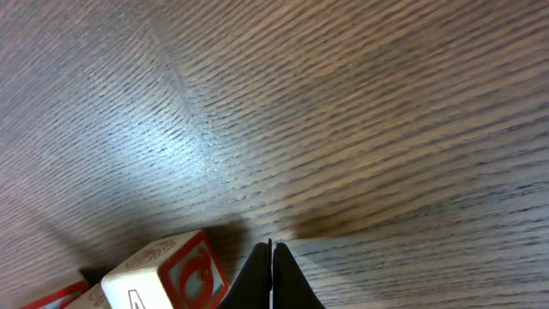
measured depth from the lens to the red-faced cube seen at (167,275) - 9.4 cm.
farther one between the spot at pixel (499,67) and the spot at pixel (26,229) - The spot at pixel (26,229).
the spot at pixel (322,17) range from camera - 8.4 cm.
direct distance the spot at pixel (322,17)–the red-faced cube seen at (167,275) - 9.7 cm.
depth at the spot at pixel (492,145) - 7.7 cm.
